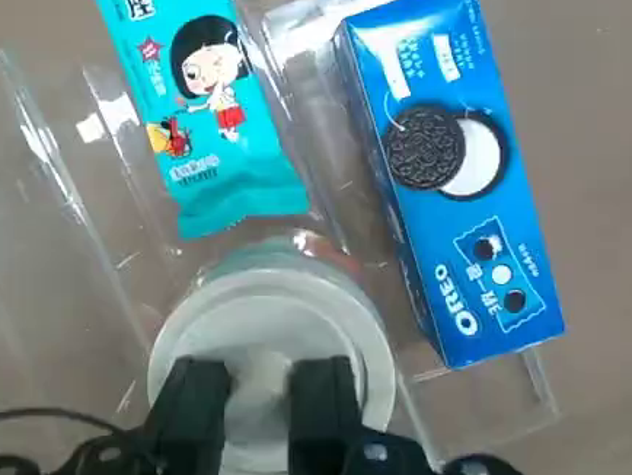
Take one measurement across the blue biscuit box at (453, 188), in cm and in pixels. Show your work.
Real span ≈ 17.3 cm
Endpoints: (399, 0), (501, 352)
Apparent span = √((501 - 399)² + (352 - 0)²) = 366 px
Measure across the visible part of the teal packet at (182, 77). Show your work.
Real span ≈ 4.5 cm
Endpoints: (133, 94), (246, 56)
Apparent span = √((246 - 133)² + (94 - 56)²) = 119 px
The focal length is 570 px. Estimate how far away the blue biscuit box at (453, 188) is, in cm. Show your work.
Depth = focal length × real span / apparent span = 570 × 17.3 / 366 = 26.9 cm
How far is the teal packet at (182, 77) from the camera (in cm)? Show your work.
Depth = focal length × real span / apparent span = 570 × 4.5 / 119 = 21.6 cm
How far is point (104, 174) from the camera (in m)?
0.336
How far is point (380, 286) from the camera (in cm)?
35.1
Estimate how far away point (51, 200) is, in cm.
33.8
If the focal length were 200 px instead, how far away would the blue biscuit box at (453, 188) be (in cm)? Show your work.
Depth = focal length × real span / apparent span = 200 × 17.3 / 366 = 9.5 cm
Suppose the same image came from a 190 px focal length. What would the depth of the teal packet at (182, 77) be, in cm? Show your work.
Depth = focal length × real span / apparent span = 190 × 4.5 / 119 = 7.2 cm
